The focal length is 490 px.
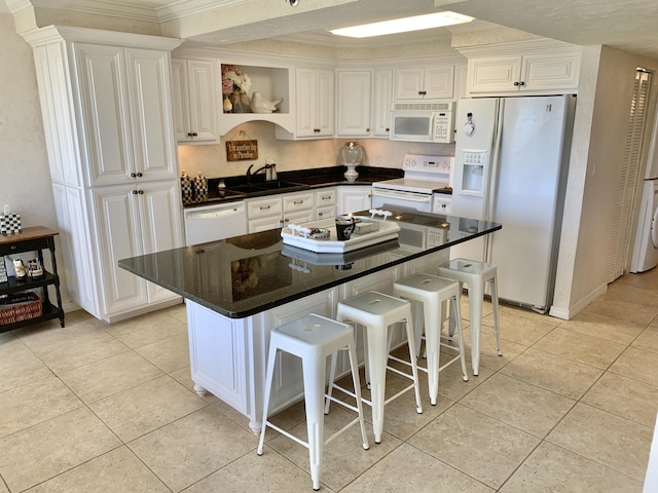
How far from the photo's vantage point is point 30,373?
324cm

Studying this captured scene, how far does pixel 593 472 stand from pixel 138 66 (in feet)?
12.7

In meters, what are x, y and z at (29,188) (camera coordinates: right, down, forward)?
(-2.37, -0.46, 3.91)

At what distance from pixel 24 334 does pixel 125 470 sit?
206cm

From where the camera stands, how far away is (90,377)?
3.20m

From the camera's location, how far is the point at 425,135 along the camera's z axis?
507cm

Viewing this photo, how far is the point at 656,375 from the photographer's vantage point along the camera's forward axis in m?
3.23

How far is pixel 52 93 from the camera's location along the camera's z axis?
360cm

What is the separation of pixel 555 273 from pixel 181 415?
10.3 ft

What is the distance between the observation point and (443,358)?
135 inches

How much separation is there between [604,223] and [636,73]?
1320 millimetres

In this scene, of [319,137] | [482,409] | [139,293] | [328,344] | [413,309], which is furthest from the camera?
[319,137]

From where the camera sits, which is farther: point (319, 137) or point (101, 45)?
point (319, 137)

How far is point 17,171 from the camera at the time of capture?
12.6 feet

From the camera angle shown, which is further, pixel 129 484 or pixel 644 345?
pixel 644 345

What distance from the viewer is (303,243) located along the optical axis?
2801 millimetres

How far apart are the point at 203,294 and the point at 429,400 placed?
1555 millimetres

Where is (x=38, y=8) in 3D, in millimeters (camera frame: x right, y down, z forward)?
(-1979, -1621, 3361)

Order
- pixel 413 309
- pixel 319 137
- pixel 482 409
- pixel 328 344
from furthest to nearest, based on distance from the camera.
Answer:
pixel 319 137, pixel 413 309, pixel 482 409, pixel 328 344

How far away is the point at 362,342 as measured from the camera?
3105 mm

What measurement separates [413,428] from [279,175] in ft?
11.6

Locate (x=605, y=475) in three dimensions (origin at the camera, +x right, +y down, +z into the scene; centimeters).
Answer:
(130, 107, 232)

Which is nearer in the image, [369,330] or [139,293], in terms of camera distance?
[369,330]
